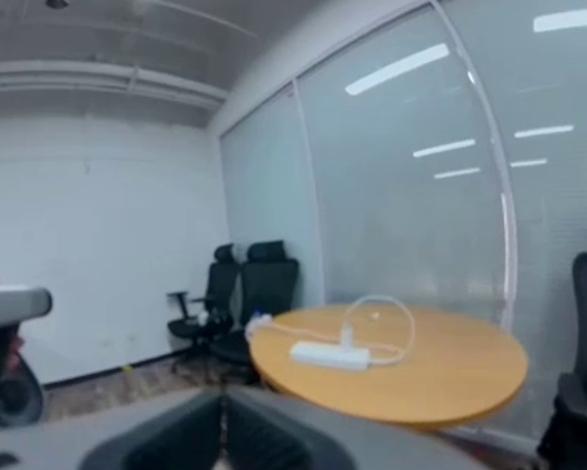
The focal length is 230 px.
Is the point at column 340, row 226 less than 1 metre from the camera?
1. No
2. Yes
1. No

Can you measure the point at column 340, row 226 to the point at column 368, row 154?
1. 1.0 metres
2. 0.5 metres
2. 0.5 metres

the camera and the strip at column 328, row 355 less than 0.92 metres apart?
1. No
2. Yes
2. Yes

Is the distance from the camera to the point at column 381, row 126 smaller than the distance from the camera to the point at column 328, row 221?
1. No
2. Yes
2. Yes

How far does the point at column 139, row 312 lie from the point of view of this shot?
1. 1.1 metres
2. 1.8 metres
2. 1.8 metres

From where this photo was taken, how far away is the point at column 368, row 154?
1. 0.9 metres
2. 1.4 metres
2. 1.4 metres

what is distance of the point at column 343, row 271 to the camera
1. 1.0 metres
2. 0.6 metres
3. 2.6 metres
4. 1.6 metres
4. 1.6 metres

